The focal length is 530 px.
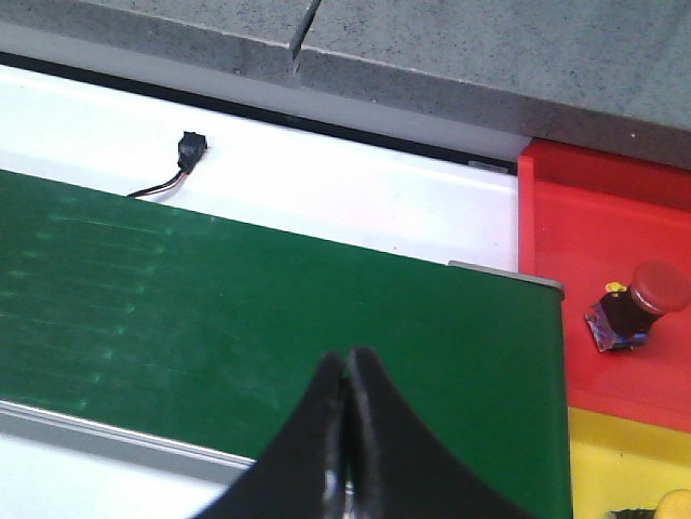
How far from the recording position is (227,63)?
0.471 meters

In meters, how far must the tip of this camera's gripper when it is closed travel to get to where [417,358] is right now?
0.205

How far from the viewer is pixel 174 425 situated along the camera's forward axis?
0.281m

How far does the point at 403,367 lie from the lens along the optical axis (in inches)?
12.27

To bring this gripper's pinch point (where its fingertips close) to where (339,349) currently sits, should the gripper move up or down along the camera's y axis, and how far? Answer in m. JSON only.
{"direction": "down", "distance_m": 0.029}

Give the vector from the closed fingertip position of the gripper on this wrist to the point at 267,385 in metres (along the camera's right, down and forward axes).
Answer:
(-0.047, 0.045, 0.181)

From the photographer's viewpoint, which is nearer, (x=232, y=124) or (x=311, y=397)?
(x=311, y=397)

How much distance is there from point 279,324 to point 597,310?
246 millimetres

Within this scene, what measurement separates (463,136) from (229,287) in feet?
0.914

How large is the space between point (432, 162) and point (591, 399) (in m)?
0.256

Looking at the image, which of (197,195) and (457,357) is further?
(197,195)

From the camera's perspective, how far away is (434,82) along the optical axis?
442 mm

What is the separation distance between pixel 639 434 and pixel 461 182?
0.252 metres

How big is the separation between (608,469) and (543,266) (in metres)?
0.161

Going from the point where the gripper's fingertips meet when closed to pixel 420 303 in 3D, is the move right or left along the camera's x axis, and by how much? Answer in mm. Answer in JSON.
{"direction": "right", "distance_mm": 45}

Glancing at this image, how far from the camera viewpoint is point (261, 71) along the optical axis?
1.544ft

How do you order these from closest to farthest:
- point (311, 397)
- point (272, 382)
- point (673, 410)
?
point (311, 397) → point (272, 382) → point (673, 410)

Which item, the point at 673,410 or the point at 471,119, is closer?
the point at 673,410

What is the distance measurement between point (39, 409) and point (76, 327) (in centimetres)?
4.8

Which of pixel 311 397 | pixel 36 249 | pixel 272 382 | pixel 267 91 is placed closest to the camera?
pixel 311 397

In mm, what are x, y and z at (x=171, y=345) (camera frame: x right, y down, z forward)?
(-103, 56, 307)

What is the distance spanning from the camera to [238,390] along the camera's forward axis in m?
0.295

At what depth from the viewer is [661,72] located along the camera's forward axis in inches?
18.51

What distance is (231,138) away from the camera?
1.663 feet

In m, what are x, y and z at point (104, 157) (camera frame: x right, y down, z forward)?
(-0.219, -0.081, 0.477)

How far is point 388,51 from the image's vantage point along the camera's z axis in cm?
45.3

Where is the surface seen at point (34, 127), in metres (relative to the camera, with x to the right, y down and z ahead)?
(-0.291, -0.112, 0.493)
